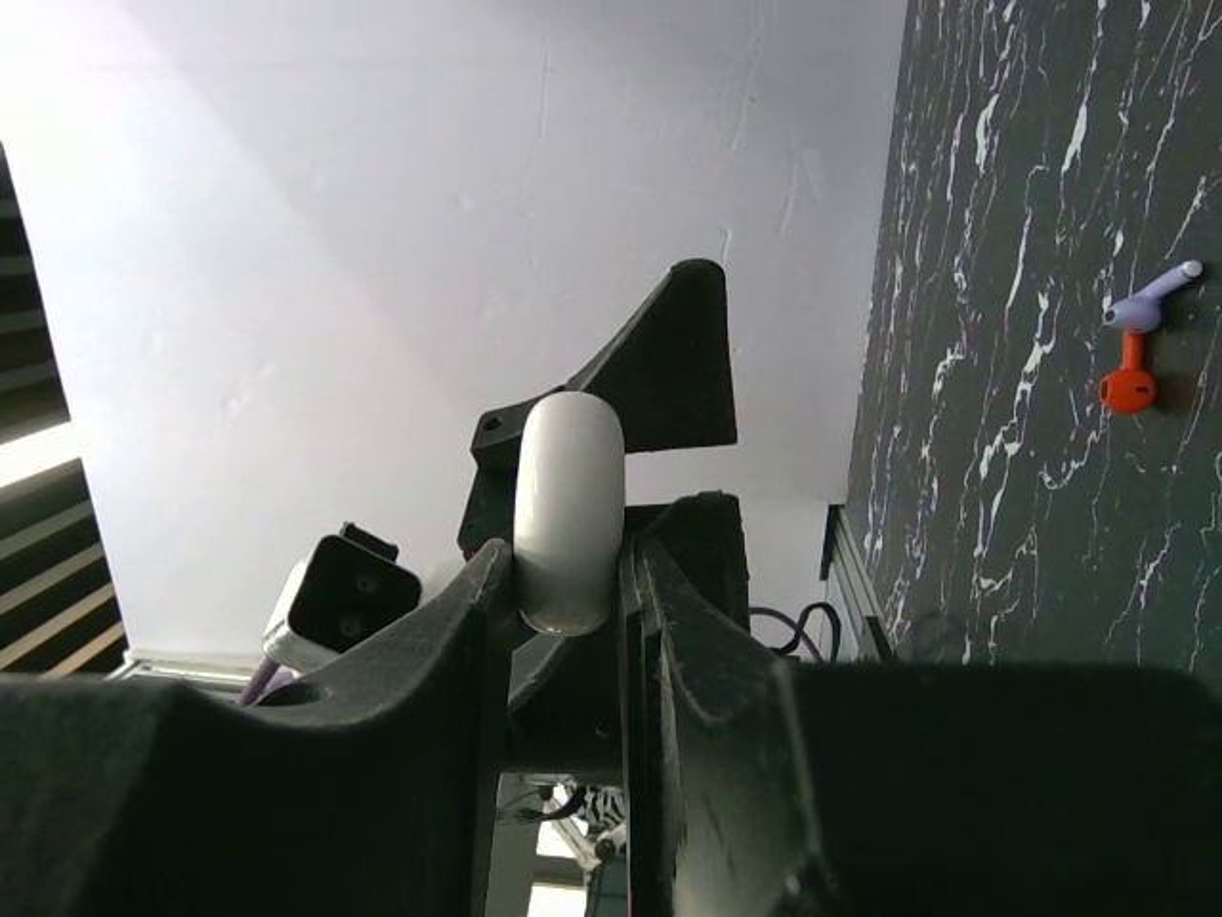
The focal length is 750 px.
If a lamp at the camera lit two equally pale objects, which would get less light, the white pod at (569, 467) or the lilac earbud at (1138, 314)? the lilac earbud
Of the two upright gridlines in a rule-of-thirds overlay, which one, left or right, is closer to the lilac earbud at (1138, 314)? right
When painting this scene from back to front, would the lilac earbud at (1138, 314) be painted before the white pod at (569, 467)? yes
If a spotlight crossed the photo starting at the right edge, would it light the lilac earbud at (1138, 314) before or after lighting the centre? before
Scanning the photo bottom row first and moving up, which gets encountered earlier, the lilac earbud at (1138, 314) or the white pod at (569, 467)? the white pod
